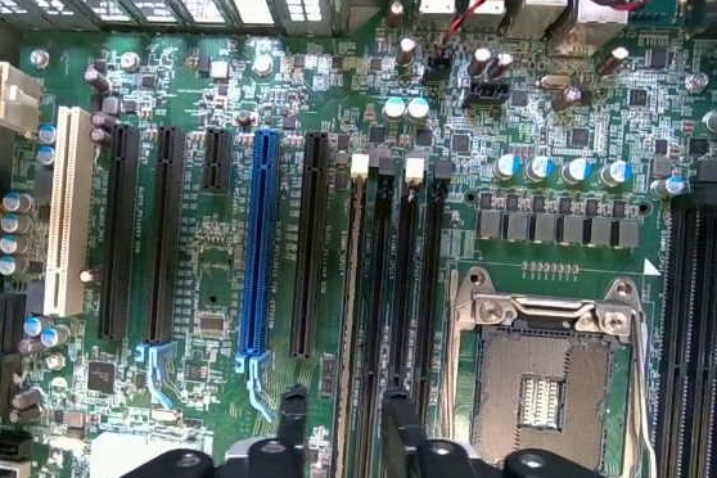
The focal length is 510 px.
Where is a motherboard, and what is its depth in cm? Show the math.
Pixel: (352, 221)
Endpoints: (24, 261), (664, 280)
Size in pixels = sqrt((664 - 24)^2 + (280 - 261)^2) = 640 px
True size ≈ 26.5 cm
Distance from the camera = focal length * true size / size in pixels = 510 * 26.5 / 640 = 21.1 cm
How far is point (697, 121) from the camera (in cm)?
19.4
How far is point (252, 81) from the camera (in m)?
0.212
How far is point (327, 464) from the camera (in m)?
0.207
